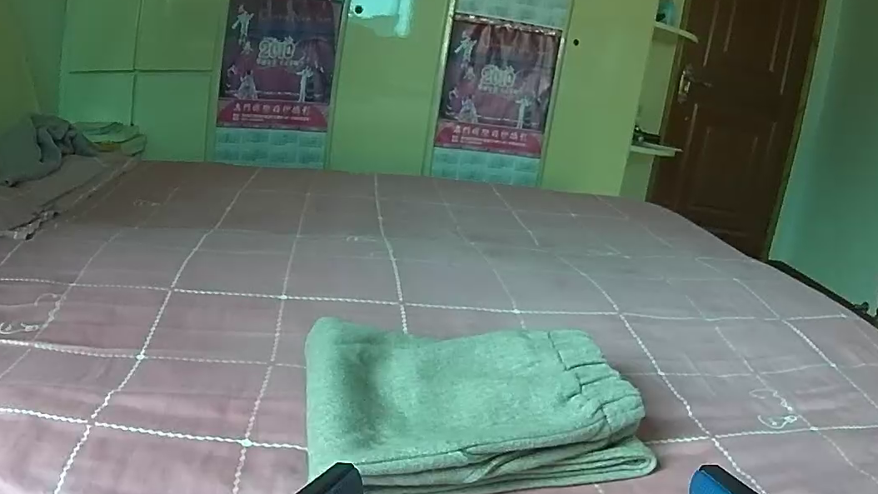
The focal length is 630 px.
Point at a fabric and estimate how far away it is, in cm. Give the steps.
Position in the image: (497, 411)
Opposite edges: (308, 411), (642, 408)
Apparent size = sqrt((642 - 308)^2 + (411 - 408)^2) = 334 px
True size: about 33.2 cm
Depth = focal length * true size / apparent size = 630 * 33.2 / 334 = 62.6 cm
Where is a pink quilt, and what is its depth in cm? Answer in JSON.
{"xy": [118, 355], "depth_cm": 63.8}
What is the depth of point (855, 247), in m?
2.98
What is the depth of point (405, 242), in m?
1.15
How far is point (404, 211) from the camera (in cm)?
134.7
